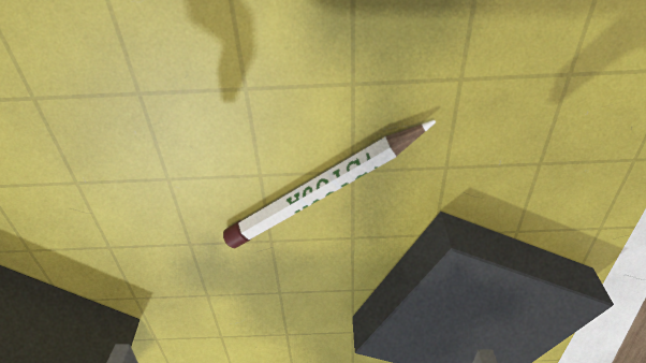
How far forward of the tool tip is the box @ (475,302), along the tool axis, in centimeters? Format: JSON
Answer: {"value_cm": 5.5}
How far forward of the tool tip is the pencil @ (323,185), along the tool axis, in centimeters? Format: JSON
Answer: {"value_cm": 6.8}
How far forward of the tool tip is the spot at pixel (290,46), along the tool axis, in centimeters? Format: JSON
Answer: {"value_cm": 7.5}
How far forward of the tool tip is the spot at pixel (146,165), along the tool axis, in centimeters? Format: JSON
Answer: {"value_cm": 7.5}
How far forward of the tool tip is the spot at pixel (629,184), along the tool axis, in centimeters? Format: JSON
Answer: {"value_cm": 7.8}
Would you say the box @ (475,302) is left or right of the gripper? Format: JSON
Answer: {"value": "right"}
